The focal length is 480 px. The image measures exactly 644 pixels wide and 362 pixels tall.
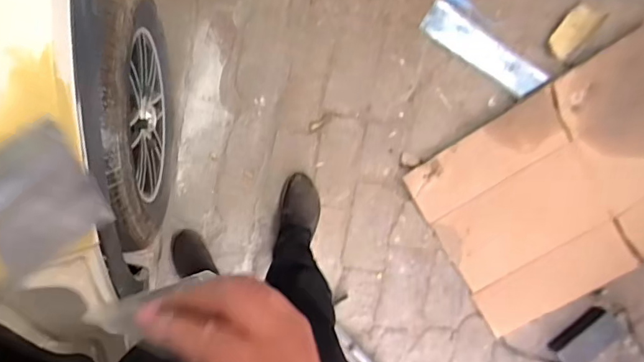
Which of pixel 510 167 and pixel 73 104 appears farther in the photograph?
pixel 510 167

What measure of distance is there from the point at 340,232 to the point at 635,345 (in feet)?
2.933

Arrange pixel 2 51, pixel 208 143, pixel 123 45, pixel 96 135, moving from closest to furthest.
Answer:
1. pixel 2 51
2. pixel 96 135
3. pixel 123 45
4. pixel 208 143

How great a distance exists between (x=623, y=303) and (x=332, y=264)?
0.827 meters

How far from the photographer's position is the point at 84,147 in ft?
1.795

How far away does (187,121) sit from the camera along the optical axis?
4.116ft

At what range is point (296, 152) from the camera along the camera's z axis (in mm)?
1307

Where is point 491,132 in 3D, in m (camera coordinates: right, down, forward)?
(0.437, -0.122, 1.380)

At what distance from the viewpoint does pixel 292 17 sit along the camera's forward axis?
4.130ft

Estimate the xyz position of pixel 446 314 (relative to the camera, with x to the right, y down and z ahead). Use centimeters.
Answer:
(34.0, 37.9, 140.3)

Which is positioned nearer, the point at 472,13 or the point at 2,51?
the point at 2,51

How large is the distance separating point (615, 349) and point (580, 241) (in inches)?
14.40

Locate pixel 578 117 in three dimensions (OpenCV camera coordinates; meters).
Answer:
(0.652, -0.157, 1.388)

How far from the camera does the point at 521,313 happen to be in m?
1.415

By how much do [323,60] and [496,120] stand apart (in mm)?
499

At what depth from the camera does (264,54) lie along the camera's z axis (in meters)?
1.263

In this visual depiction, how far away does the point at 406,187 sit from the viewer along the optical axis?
1351 millimetres

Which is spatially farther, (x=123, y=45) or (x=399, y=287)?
(x=399, y=287)

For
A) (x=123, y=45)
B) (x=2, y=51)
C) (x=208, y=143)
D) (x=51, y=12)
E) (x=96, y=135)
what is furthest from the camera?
(x=208, y=143)

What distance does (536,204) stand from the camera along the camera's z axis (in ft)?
4.487

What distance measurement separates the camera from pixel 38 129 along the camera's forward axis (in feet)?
0.741

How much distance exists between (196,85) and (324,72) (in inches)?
13.14

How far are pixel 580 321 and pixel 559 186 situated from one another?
1.317ft
